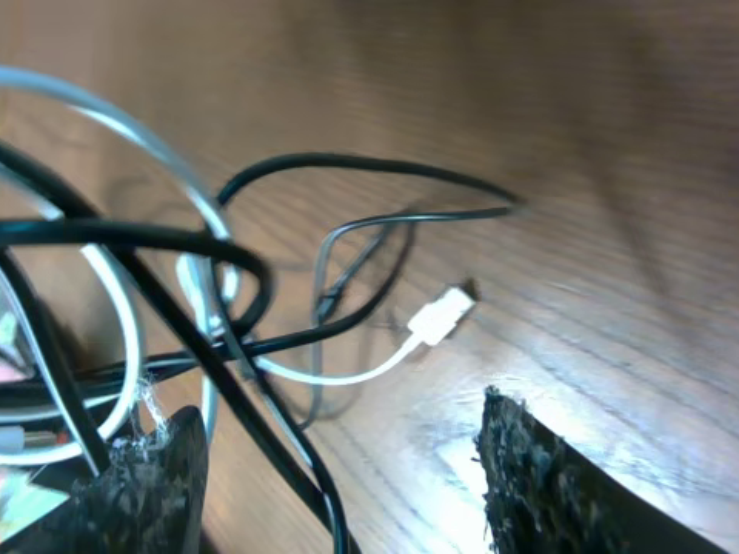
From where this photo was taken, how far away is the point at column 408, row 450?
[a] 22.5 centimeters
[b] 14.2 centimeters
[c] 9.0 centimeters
[a]
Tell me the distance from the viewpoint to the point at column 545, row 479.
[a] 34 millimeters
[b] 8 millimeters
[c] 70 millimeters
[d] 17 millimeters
[c]
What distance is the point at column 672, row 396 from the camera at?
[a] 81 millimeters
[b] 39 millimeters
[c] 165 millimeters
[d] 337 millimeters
[c]
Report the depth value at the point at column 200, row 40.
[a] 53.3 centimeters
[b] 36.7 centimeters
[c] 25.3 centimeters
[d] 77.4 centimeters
[b]
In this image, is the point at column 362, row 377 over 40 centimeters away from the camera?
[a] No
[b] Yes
[a]
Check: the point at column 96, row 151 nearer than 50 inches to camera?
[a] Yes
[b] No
[a]
